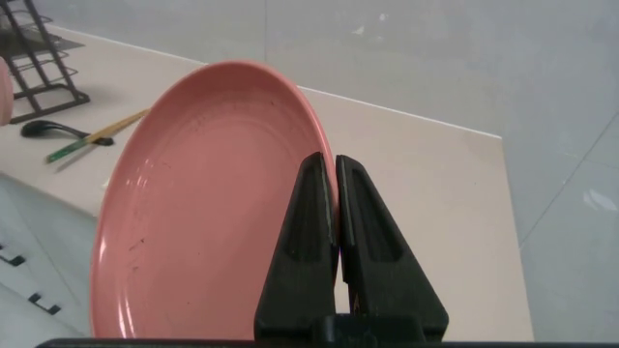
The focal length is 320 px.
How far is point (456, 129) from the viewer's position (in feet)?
2.443

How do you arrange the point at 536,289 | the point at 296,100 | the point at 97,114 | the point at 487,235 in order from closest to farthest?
the point at 296,100, the point at 487,235, the point at 97,114, the point at 536,289

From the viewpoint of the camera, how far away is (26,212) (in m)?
0.535

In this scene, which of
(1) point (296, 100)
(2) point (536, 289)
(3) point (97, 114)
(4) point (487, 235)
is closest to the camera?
(1) point (296, 100)

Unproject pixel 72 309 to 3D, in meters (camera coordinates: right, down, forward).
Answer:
(-0.606, 0.357, 0.800)

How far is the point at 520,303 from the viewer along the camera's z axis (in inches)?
15.82

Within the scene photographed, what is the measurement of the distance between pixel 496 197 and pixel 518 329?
268 mm

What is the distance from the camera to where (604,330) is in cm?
89.0

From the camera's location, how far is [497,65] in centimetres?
63.8

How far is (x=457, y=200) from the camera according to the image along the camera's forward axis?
561mm

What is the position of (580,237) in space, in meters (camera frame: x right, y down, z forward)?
(0.670, 0.163, 0.766)

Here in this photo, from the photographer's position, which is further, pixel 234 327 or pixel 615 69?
pixel 615 69

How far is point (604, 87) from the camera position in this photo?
59.3 centimetres

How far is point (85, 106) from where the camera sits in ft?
2.271

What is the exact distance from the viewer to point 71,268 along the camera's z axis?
602mm

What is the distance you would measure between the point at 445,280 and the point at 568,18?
20.69 inches

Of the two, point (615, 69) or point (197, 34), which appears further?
point (197, 34)

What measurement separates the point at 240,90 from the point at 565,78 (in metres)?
0.704

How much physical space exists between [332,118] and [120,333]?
0.642 meters

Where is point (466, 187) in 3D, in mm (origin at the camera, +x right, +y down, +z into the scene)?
(301, 30, 596)

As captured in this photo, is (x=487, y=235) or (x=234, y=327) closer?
(x=234, y=327)

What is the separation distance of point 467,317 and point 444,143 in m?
0.441

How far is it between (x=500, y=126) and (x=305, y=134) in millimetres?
702
